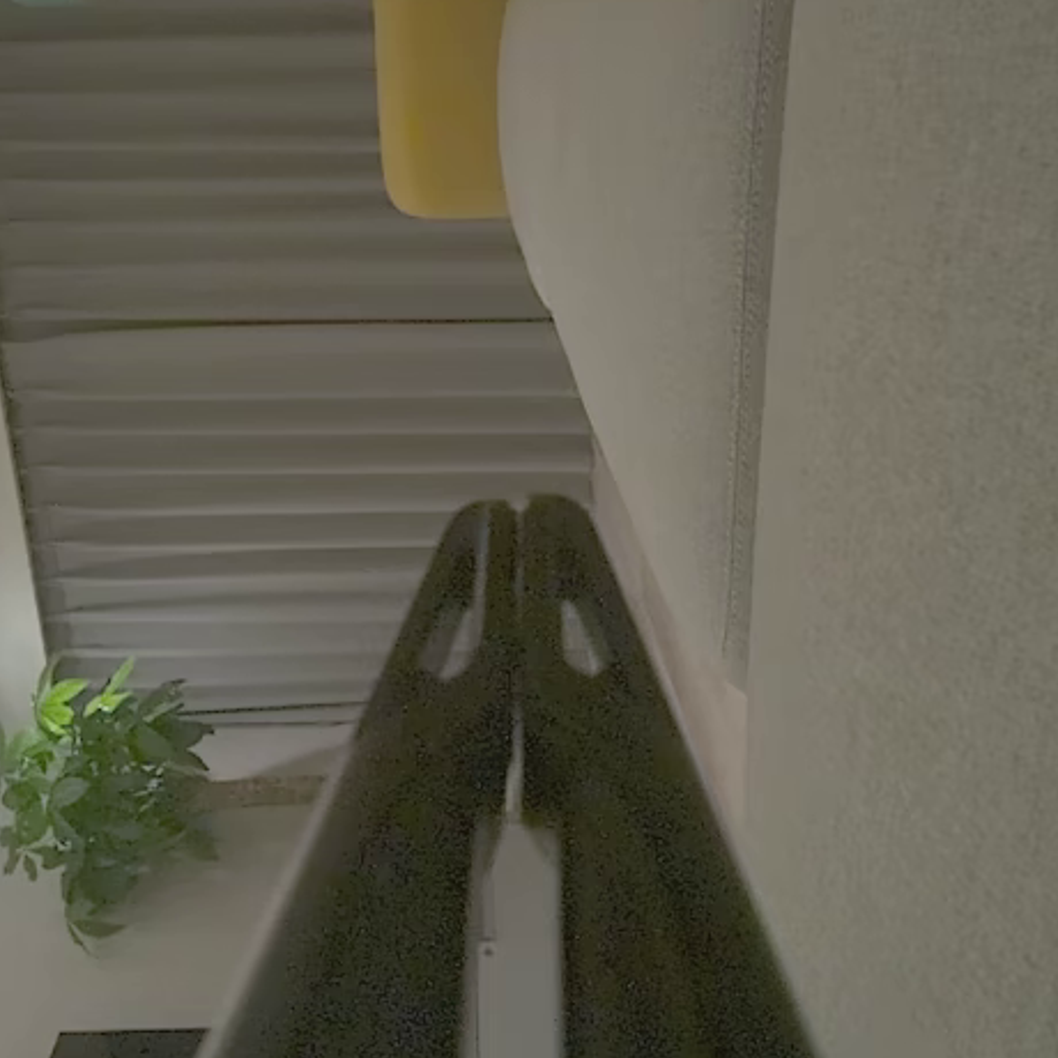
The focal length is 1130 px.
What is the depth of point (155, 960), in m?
3.343
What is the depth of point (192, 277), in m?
3.924
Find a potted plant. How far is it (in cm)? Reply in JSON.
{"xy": [102, 769], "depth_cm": 358.1}
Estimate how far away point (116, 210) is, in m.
3.838
